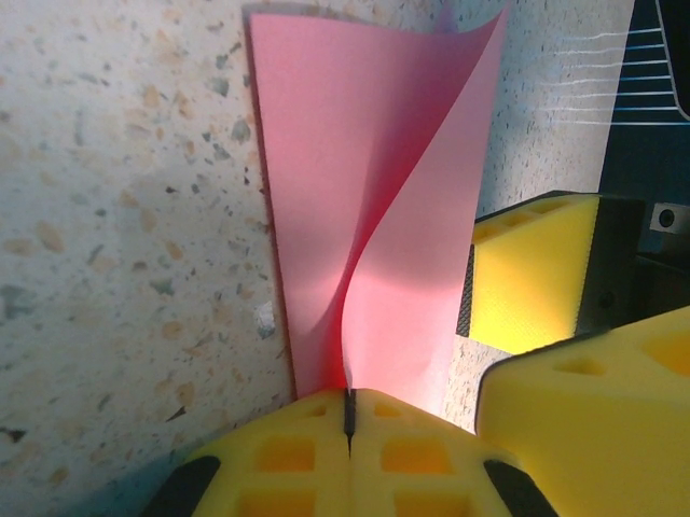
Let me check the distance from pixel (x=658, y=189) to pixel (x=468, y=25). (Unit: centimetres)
roughly 56.6 centimetres
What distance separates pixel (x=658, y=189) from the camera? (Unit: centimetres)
Maybe 54.6 centimetres.
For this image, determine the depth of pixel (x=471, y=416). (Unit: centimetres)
It's roughly 21.0 centimetres from the lens.
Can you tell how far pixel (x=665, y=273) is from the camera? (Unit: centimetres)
Roughly 12.7 centimetres from the viewpoint.
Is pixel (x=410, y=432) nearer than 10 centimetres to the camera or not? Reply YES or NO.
YES
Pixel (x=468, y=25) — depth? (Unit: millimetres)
Estimated at 123 millimetres.
